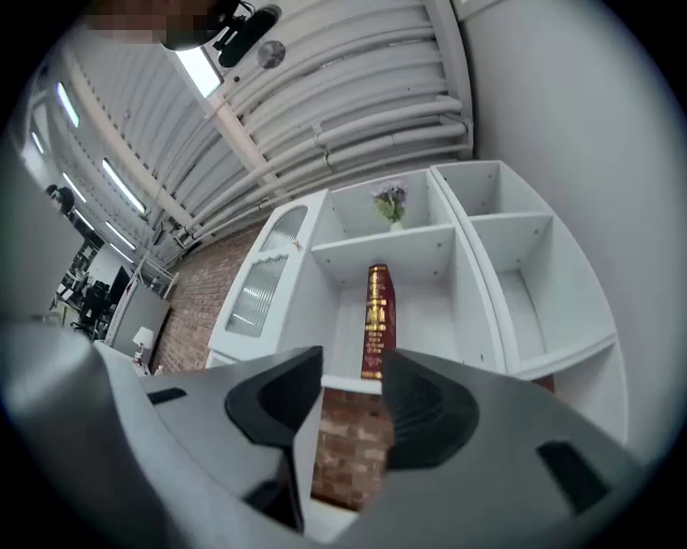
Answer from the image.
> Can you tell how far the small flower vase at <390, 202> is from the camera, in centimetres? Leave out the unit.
50.3
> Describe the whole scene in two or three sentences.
A gripper with dark fingertips points toward a white shelving unit that holds an upright dark red book with gold lettering and a small arrangement of purple flowers. A glass-paned cabinet door stands open on the left, and brick shows beneath the shelf. The room has a white ceiling with pipes and bright lights, with a cluttered work area in the far left background.
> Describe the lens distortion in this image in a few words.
Strong fisheye curve with dark corners.
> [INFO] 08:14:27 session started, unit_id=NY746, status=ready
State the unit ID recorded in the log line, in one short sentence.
The unit ID is NY746.
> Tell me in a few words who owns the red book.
Can't tell from the photo.
